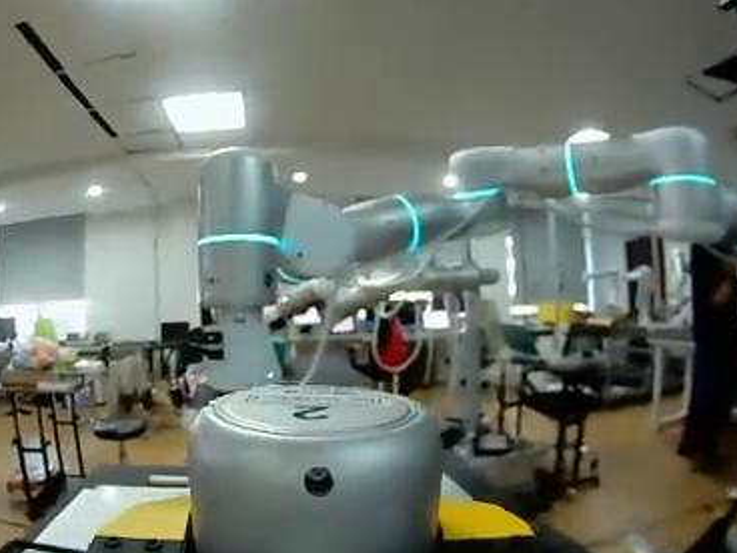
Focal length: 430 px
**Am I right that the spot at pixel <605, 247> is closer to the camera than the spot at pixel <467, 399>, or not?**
no

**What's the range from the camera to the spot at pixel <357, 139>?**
Its depth is about 397 cm.

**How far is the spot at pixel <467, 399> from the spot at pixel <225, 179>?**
~209 cm

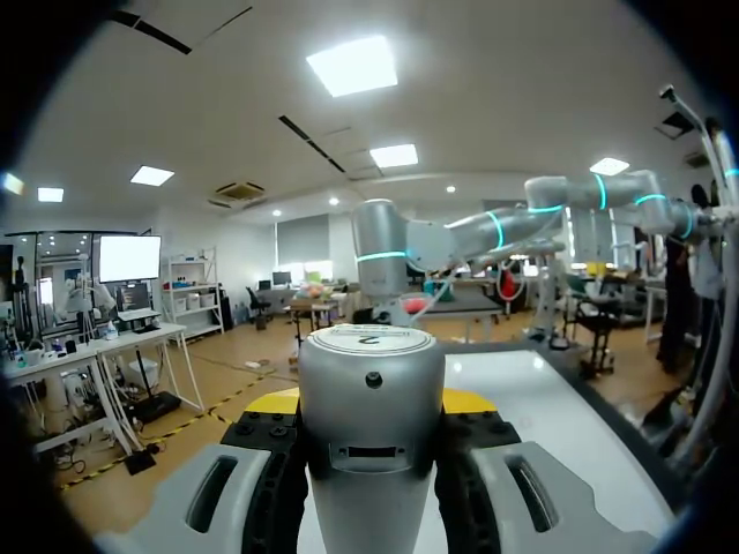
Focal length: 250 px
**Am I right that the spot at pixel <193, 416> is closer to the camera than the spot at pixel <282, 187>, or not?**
yes

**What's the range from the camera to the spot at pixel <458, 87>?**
Its depth is about 156 cm.

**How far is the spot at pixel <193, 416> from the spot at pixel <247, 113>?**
~271 cm

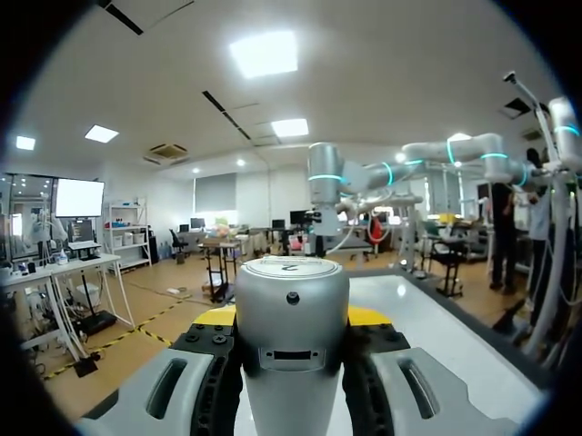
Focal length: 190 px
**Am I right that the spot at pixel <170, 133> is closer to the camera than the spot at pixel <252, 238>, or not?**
yes

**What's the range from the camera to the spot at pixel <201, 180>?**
Its depth is about 512 cm.

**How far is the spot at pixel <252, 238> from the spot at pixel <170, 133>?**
~264 cm

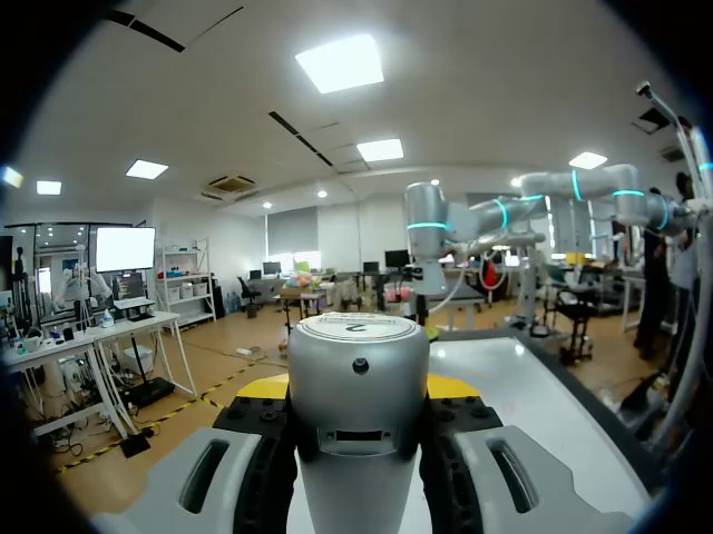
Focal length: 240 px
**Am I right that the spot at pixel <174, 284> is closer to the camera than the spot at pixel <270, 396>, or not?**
no

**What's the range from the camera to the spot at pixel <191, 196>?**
Its depth is about 358 cm.

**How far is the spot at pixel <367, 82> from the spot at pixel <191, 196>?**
~398 cm

